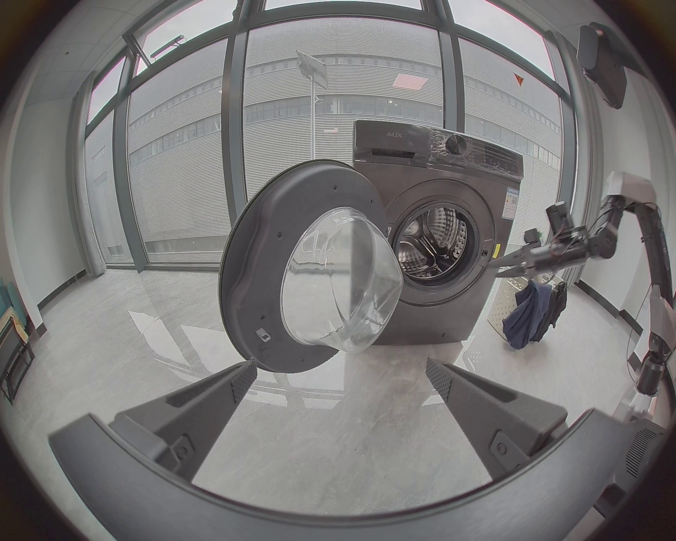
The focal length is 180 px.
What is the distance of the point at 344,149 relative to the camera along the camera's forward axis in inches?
41.39

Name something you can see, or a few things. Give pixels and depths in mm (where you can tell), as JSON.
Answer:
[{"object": "clothes", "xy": [532, 317]}, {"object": "open door", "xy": [310, 268], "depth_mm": 278}]

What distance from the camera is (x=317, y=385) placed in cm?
60.3

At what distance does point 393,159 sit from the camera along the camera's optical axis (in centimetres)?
44.1

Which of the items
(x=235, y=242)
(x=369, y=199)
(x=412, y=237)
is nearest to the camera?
(x=235, y=242)

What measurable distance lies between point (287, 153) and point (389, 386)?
4.592 feet

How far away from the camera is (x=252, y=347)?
252 millimetres

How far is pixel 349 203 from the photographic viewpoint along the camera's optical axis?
32.7 centimetres

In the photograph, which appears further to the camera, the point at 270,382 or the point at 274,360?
the point at 270,382

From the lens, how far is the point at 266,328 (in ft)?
0.863

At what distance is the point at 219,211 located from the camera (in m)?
1.234

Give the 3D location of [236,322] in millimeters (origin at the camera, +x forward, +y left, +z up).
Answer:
(227, 138, -71)

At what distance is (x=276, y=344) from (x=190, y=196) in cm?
158.3

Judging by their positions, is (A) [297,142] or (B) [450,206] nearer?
(B) [450,206]

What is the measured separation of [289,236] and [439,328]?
73.3cm

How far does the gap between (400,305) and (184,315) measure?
118.9 cm

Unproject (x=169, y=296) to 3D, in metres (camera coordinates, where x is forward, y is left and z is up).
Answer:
(1.044, 1.228, -0.192)

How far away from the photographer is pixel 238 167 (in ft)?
3.490
